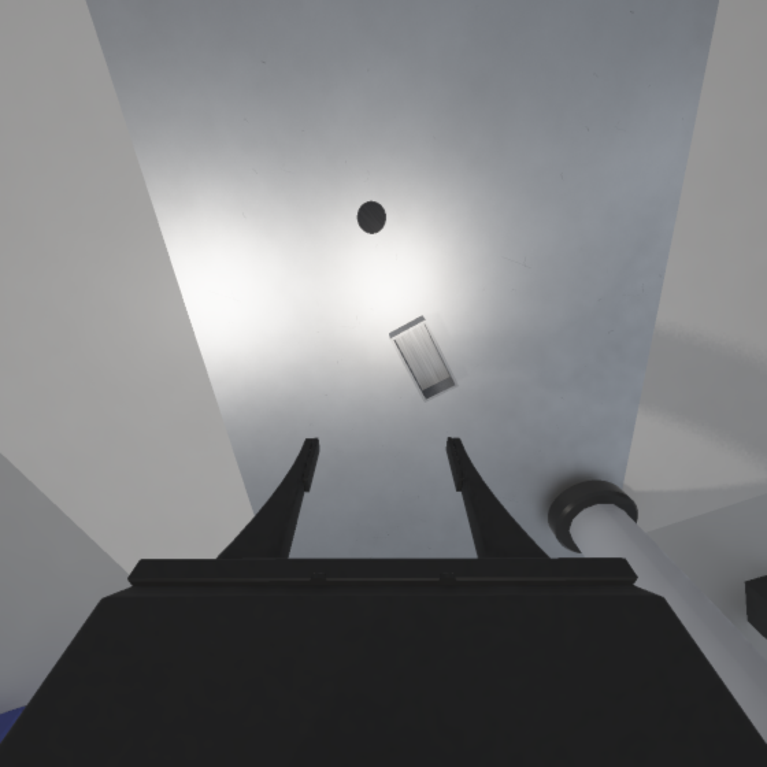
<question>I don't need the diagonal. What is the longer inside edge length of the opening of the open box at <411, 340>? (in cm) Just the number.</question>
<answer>6.2</answer>
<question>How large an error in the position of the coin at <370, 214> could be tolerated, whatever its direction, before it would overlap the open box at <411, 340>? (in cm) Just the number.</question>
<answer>7.7</answer>
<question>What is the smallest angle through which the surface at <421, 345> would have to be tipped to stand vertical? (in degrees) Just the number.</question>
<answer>90</answer>
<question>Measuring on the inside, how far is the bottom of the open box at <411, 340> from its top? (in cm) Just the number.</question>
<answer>2.2</answer>
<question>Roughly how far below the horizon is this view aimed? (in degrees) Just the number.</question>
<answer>69</answer>
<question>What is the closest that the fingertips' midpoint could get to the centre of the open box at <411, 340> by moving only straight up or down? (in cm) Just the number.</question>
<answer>3.8</answer>
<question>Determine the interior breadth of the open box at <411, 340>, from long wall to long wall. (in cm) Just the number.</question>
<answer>2.9</answer>
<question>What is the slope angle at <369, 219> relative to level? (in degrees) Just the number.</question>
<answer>0</answer>
